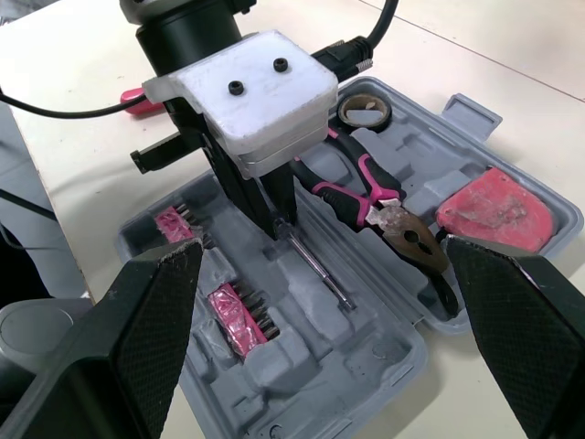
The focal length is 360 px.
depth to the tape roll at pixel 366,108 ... 30.6 cm
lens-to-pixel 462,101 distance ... 25.8 cm
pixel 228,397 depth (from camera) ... 20.0 cm
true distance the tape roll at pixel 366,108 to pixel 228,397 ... 24.4 cm
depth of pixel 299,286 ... 22.4 cm
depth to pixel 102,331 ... 5.9 cm
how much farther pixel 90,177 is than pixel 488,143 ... 5.7 cm
